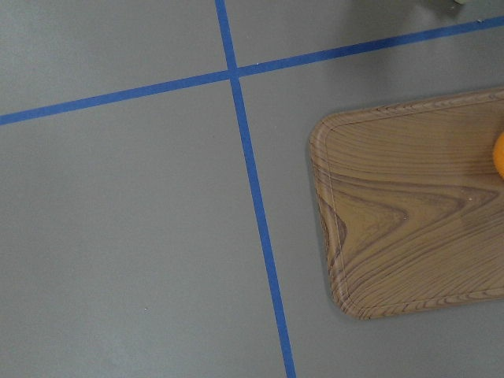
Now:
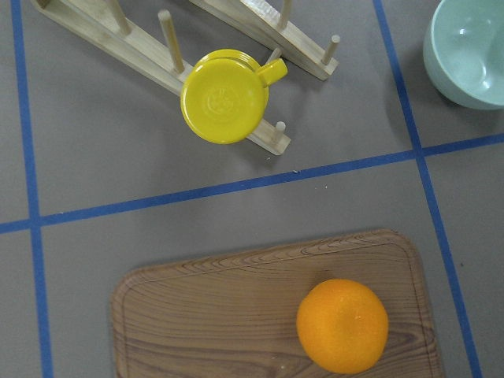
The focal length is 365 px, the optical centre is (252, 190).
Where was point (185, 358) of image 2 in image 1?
[382, 191]
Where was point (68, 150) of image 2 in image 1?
[259, 2]
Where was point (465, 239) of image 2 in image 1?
out of view
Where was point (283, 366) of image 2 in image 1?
[470, 198]
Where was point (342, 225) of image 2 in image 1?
out of view
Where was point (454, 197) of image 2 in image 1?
out of view
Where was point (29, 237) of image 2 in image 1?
[230, 86]
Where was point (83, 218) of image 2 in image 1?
[277, 69]
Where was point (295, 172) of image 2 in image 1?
[479, 21]
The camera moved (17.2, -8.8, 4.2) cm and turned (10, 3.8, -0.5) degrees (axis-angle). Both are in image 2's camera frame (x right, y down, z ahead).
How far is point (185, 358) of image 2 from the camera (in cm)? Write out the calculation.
Same point in image 1: (382, 191)
Lens distortion: small
Corrected for the turn = (382, 191) rotated by (-10, -3.8, 0.5) degrees = (357, 256)
Disparity in x = 357 - 185 = 172 px
Pixels from centre = 357 - 252 = 105 px
Depth = (focal length · move right - pixels from centre · move ahead) / disparity = (365 · 17.2 - 105 · 4.2) / 172 = (6278 - 441) / 172 = 5837 / 172 = 33.9 cm
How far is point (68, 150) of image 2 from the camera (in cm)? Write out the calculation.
Same point in image 1: (259, 2)
Lens distortion: small
Corrected for the turn = (259, 2) rotated by (-10, -3.8, 0.5) degrees = (236, 77)
Disparity in x = 236 - 68 = 168 px
Pixels from centre = 236 - 252 = -16 px
Depth = (focal length · move right - pixels from centre · move ahead) / disparity = (365 · 17.2 - (-16) · 4.2) / 168 = (6278 - (-67.2)) / 168 = 6345.2 / 168 = 37.8 cm
